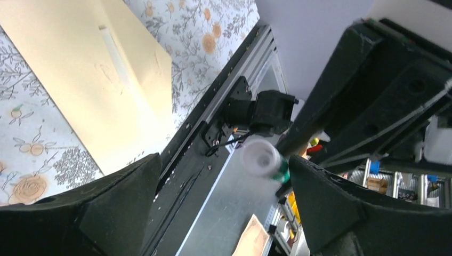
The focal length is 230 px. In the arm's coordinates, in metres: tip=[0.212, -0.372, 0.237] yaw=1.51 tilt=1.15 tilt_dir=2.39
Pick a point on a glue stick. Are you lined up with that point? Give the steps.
Glue stick: pixel (264, 162)
Going straight down, the gripper lands at: (223, 159)
Error right in the picture ~ -0.009 m (measured parallel to the ground, though from here the point appears right of the landing spot)
Error up in the picture ~ 0.003 m
Picture right, in the arm's axes = (cos(yaw), sin(yaw)) = (cos(1.51), sin(1.51)) = (0.061, 0.998)
Picture up, in the arm's axes = (-sin(yaw), cos(yaw)) = (-0.998, 0.061)
Move = error right * picture right + error up * picture up = -0.009 * (0.061, 0.998) + 0.003 * (-0.998, 0.061) = (-0.004, -0.009) m
Goal = tip + move = (0.212, -0.372) + (-0.004, -0.009) = (0.208, -0.381) m
Length of the move = sqrt((-0.004)**2 + (-0.009)**2) = 0.010 m
Lined up (within 0.02 m)? 0.010 < 0.02, so yes
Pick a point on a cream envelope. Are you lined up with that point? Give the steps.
Cream envelope: pixel (99, 62)
Going straight down, the gripper lands at: (223, 159)
Error right in the picture ~ 0.030 m (measured parallel to the ground, though from here the point appears left of the landing spot)
Error up in the picture ~ 0.092 m
Picture right, in the arm's axes = (cos(yaw), sin(yaw)) = (cos(1.51), sin(1.51)) = (0.061, 0.998)
Picture up, in the arm's axes = (-sin(yaw), cos(yaw)) = (-0.998, 0.061)
Move = error right * picture right + error up * picture up = 0.030 * (0.061, 0.998) + 0.092 * (-0.998, 0.061) = (-0.090, 0.036) m
Goal = tip + move = (0.212, -0.372) + (-0.090, 0.036) = (0.122, -0.336) m
Length of the move = sqrt((-0.090)**2 + 0.036**2) = 0.097 m
Lined up (within 0.02 m)? 0.097 >= 0.02, so no
